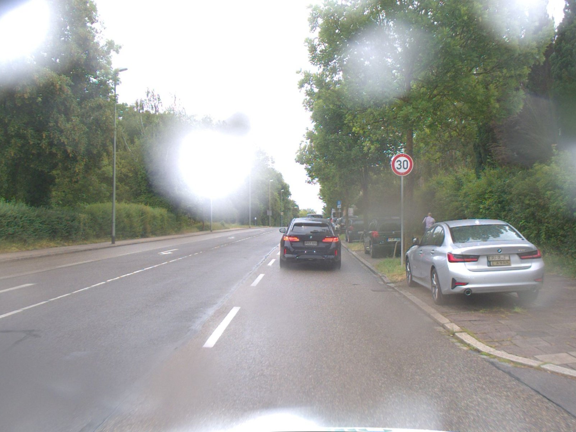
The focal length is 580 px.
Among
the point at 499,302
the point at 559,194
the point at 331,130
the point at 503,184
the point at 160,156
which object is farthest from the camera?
the point at 160,156

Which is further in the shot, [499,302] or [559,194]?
[559,194]

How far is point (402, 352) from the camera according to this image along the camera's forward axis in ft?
22.6

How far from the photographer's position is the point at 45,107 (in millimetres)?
29755

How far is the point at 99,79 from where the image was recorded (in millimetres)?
35107

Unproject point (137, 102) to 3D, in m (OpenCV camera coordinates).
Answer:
(-14.81, -10.67, 57.92)

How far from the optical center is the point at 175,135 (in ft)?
179

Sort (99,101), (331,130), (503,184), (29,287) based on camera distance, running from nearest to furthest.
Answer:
(29,287), (503,184), (331,130), (99,101)

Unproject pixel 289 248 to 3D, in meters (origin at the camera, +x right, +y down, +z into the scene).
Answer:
(0.06, 0.90, 16.81)

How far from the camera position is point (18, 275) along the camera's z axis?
1581 centimetres

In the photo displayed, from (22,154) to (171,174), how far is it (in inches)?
1129

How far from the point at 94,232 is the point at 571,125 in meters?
28.6

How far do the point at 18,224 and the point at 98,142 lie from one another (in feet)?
19.5

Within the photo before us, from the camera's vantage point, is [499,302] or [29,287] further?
[29,287]

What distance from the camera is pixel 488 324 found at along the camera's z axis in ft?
29.8

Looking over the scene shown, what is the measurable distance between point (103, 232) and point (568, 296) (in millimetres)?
32887

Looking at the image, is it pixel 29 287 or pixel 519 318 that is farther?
pixel 29 287

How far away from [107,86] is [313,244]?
22175 mm

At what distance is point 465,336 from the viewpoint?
769cm

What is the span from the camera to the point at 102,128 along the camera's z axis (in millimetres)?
31559

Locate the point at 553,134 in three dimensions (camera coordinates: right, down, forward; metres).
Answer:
(9.82, -2.89, 21.03)

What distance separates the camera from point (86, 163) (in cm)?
3068

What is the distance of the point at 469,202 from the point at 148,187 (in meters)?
39.0
